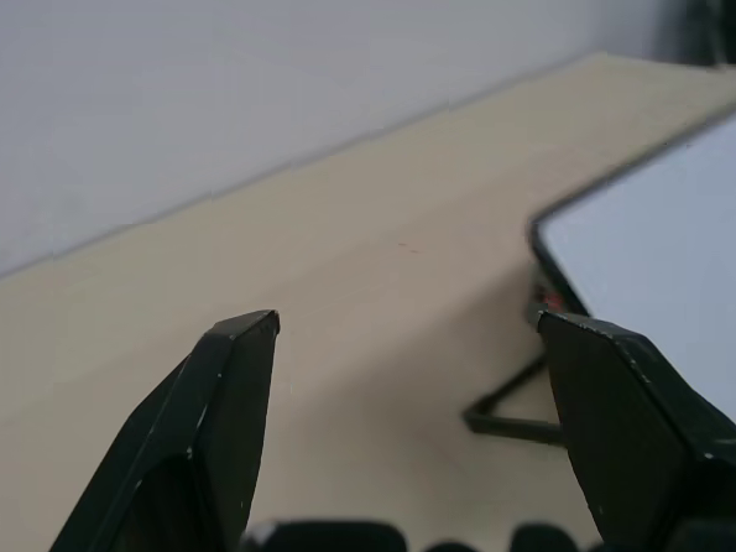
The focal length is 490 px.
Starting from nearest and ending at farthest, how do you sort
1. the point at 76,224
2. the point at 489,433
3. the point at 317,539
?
1. the point at 317,539
2. the point at 489,433
3. the point at 76,224

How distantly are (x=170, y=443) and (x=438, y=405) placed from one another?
239 mm

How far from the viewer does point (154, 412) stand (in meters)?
0.07

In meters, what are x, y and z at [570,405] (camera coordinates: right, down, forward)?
(0.038, 0.024, 0.090)

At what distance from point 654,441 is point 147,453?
0.220 feet

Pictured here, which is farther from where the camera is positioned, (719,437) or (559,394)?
(559,394)

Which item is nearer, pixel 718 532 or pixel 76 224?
pixel 718 532

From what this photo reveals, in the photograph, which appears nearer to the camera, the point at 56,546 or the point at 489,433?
the point at 56,546

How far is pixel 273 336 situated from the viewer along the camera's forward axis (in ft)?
0.34

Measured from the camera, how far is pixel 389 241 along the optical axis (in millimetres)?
421

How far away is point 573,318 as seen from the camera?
95 millimetres

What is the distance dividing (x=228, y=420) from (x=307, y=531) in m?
0.02

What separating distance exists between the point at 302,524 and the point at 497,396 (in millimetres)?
248

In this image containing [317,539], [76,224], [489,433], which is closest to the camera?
[317,539]

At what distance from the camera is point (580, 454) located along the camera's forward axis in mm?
85

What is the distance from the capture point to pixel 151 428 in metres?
0.06

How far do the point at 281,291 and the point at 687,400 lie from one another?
1.110ft

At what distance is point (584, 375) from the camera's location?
85 millimetres

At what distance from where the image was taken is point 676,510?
0.208ft

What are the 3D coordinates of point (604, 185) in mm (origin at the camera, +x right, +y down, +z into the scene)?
(83, -32, 170)

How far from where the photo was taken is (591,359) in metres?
0.08

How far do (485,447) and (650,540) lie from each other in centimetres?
20.1

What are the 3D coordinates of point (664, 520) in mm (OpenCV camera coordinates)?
(40, 33, 64)
